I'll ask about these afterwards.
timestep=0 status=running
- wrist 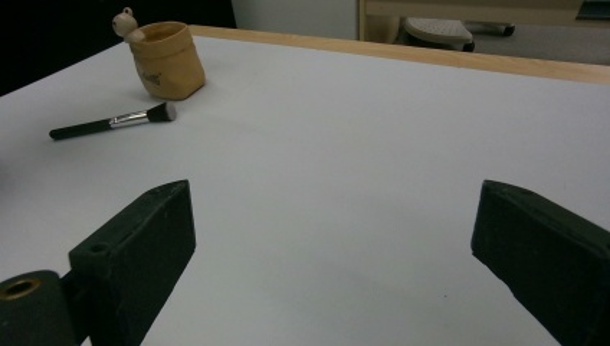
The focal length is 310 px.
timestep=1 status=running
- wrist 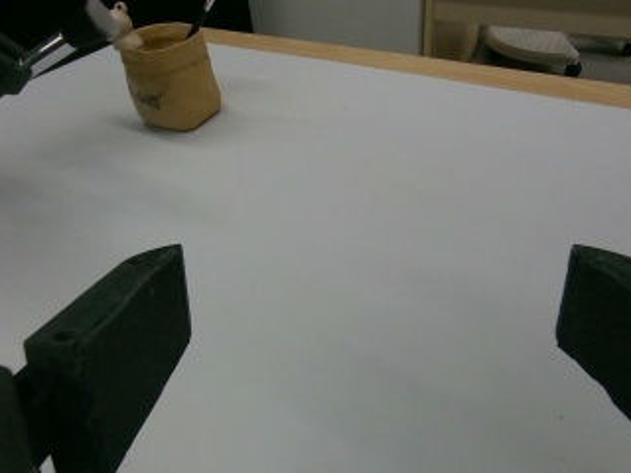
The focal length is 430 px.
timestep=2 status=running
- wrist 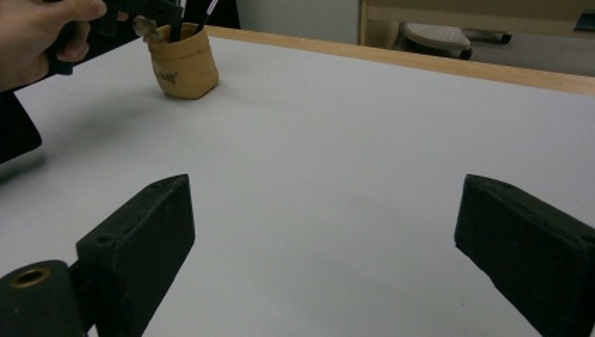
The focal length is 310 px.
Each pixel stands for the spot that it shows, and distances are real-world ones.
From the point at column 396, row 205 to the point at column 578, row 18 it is 1.36 metres.
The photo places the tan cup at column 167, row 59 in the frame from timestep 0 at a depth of 0.37 metres.
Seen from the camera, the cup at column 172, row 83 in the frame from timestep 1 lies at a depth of 0.38 metres.
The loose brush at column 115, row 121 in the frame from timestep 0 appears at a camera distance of 0.37 metres.
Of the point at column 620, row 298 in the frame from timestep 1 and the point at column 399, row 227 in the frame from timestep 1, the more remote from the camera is the point at column 399, row 227 in the frame from timestep 1.
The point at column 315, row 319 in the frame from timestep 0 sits 0.19 metres from the camera.
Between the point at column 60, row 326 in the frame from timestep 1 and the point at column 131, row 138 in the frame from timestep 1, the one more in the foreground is the point at column 60, row 326 in the frame from timestep 1.
